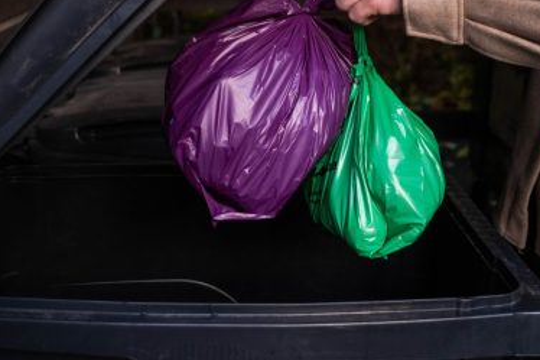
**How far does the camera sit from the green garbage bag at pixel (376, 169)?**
1.4 m.

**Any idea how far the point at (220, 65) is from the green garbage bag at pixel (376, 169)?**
0.2 m.

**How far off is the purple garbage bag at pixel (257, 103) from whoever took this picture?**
1.4 m.

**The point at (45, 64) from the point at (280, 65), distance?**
0.3 m.

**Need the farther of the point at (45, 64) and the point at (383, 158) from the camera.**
The point at (383, 158).

